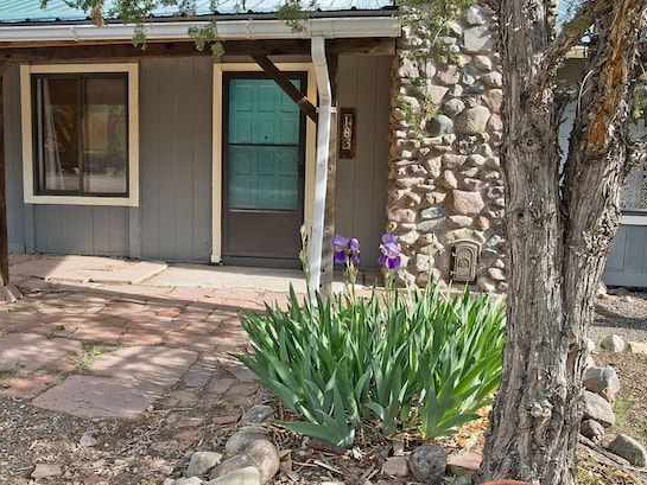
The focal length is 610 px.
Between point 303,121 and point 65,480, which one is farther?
point 303,121

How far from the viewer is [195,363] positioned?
3.78 m

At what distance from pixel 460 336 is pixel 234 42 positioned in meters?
2.83

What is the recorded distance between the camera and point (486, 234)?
5.63m

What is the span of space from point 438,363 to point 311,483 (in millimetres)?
715

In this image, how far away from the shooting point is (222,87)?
645 cm

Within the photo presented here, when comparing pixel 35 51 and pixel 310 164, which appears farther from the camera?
pixel 310 164

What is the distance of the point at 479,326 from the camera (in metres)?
2.87

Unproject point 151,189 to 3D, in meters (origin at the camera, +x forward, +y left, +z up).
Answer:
(6.73, 1.91, 0.59)

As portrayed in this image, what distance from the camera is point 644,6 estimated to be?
1.72m

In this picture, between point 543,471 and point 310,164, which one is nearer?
point 543,471

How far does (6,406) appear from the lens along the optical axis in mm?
3048

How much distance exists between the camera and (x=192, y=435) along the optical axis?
278 centimetres

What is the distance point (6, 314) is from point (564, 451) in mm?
4201

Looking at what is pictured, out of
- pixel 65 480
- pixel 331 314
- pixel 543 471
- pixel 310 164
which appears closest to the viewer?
pixel 543 471

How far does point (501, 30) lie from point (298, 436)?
1.79 metres

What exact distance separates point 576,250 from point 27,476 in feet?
7.33

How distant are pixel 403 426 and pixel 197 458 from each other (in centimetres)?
86

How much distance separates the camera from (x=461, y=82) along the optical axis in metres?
5.48

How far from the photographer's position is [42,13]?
4731 millimetres

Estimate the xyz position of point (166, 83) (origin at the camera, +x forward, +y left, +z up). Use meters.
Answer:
(6.60, 1.70, 1.73)

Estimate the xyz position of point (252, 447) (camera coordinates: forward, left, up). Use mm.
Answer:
(2373, 278, -801)

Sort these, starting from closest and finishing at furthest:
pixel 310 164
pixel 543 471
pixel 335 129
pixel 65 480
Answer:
1. pixel 543 471
2. pixel 65 480
3. pixel 335 129
4. pixel 310 164
